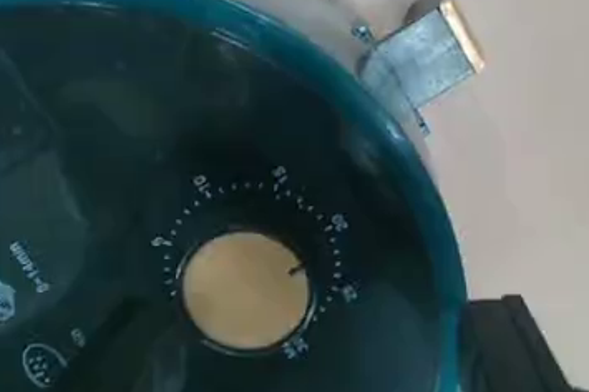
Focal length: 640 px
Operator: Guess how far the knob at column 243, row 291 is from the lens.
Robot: ~15.4 cm
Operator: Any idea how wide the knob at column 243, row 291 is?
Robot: ~3.1 cm
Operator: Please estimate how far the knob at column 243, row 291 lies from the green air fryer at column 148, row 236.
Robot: ~3.4 cm
